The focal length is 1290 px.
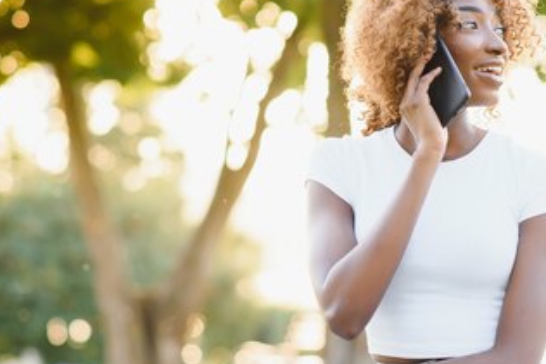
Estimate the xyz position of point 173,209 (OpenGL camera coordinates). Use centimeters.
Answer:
(-264, -74, -3475)

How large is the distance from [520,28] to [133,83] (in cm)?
901

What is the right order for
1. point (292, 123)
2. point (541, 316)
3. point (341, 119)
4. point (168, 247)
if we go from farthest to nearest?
point (168, 247), point (292, 123), point (341, 119), point (541, 316)

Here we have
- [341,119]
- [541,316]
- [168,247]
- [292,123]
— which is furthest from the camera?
[168,247]

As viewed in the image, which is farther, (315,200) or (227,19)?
(227,19)

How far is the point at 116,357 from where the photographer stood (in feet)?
47.8

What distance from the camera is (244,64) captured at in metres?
13.3

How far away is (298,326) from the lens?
38690 mm

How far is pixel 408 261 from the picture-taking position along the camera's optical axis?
4393mm

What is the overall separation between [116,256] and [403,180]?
10.5 m

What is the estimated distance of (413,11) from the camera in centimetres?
473

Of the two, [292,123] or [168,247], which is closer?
[292,123]

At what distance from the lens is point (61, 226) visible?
34045 millimetres

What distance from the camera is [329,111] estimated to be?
36.6 ft

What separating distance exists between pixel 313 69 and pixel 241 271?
78.0 feet

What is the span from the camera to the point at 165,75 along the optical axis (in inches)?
537

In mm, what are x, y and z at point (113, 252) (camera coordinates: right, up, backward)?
(-1776, -791, -14576)

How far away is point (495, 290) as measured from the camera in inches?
172

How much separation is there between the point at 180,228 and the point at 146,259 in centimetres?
167

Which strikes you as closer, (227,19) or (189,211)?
(227,19)

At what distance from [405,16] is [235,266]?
3169cm

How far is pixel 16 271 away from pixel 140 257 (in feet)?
11.4

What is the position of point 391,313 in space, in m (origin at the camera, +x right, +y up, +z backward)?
(0.41, -0.45, -4.42)
